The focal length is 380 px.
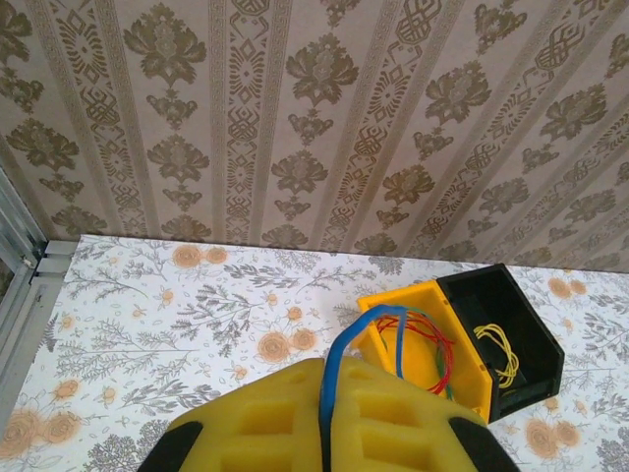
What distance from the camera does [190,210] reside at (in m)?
0.515

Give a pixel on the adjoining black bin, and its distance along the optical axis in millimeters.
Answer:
(526,324), 524 millimeters

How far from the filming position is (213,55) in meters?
0.346

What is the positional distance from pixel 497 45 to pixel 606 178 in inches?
11.06

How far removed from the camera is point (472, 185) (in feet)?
1.642

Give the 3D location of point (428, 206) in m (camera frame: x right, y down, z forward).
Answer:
(0.153, -0.041, 0.532)

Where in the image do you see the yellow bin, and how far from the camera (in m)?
(419, 359), 0.521 m

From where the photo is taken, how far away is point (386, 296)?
1.586ft

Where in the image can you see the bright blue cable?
(332, 369)

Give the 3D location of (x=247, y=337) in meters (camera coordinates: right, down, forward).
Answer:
(-0.092, 0.131, 0.497)

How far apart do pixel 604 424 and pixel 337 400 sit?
0.641m

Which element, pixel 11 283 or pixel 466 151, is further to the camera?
pixel 11 283

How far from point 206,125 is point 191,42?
89 millimetres

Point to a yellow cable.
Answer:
[510, 356]

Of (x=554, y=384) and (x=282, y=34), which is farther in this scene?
(x=554, y=384)

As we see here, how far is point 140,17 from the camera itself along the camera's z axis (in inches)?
12.42

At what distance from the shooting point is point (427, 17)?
1.070 ft

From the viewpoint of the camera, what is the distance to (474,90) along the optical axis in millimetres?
387

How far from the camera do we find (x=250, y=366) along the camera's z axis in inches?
18.75

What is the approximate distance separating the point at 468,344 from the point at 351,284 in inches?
7.24

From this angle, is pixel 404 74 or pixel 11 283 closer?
pixel 404 74
